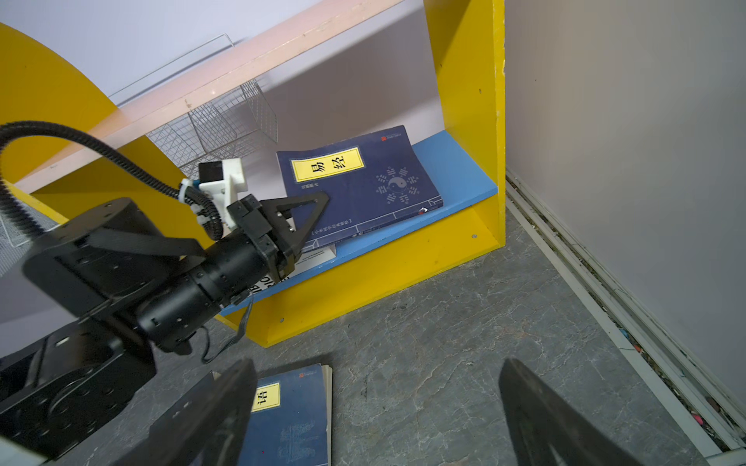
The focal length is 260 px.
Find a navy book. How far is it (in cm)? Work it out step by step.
Pixel: (369, 172)
Opposite edges: (348, 139), (373, 229)
Span in the image = √((373 - 348)² + (229 - 139)²) = 93 px
Actual span ≈ 12.8 cm
Distance = focal length · actual span / span in the image = 260 · 12.8 / 93 = 35.8 cm
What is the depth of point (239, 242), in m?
0.257
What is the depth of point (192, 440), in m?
0.065
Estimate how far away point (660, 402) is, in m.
0.300
